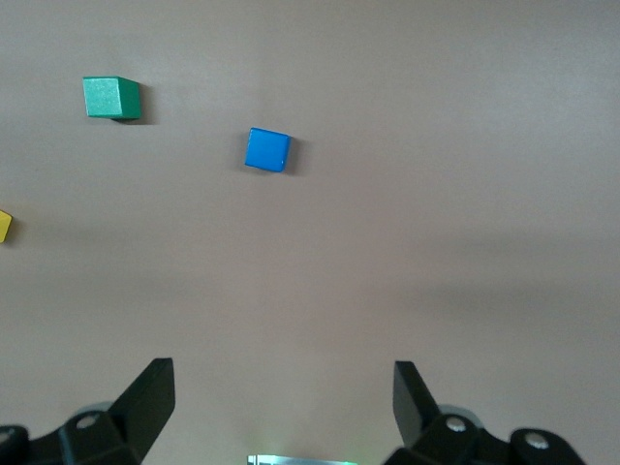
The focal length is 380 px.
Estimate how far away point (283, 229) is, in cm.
56.4
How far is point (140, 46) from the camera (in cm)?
51.5
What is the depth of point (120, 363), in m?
0.638
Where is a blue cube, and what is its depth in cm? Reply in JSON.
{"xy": [267, 145], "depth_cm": 48.9}
